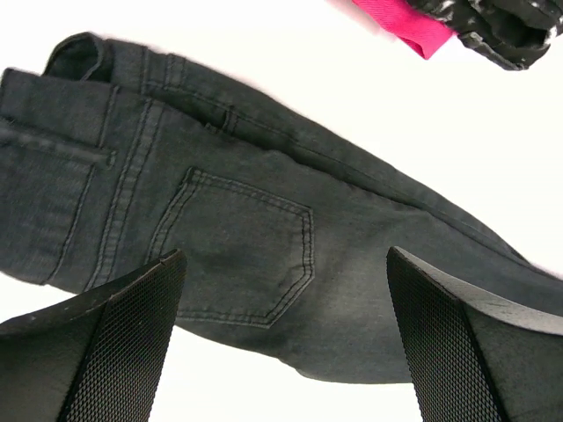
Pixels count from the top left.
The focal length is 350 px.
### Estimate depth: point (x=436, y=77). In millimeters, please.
Its depth is about 328 millimeters.

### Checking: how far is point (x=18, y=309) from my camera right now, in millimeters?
I'd estimate 252 millimeters.

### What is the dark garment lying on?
A plain white surface.

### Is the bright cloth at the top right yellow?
No, it's pink.

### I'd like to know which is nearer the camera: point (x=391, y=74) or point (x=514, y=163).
It's point (x=391, y=74).

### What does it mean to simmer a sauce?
Cook it gently just below boiling.

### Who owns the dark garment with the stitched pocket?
Can't tell from the photo.

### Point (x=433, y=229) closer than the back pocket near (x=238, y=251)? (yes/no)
no

